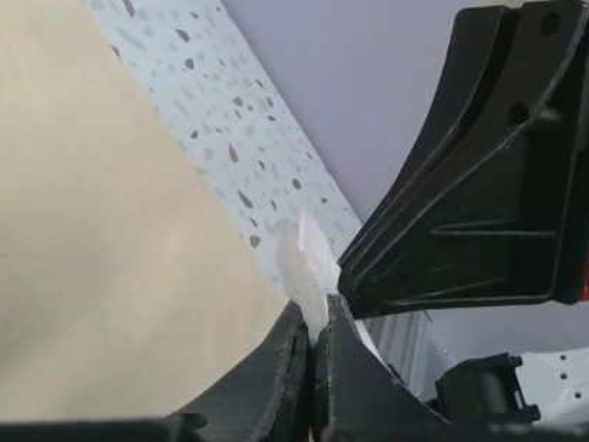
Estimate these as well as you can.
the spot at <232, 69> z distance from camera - 65.6 centimeters
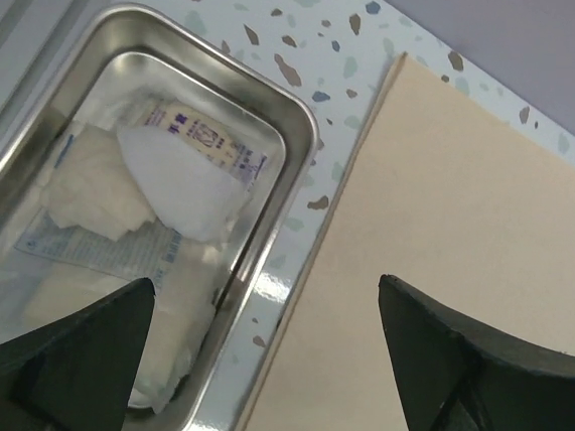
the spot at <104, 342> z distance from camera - 10.5 centimeters
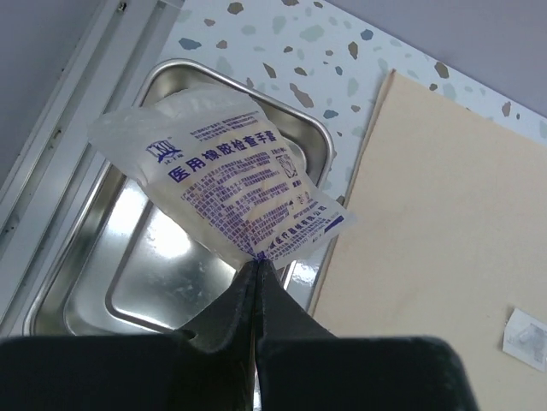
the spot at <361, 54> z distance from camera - 34.8 centimeters
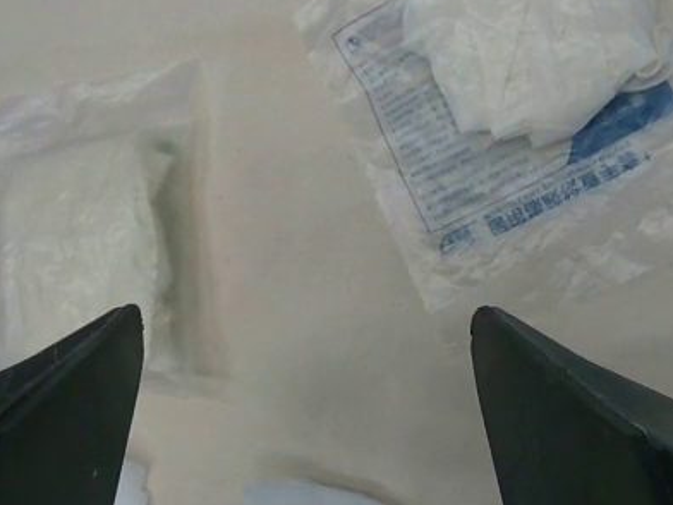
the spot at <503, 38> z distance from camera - 20.2 centimeters
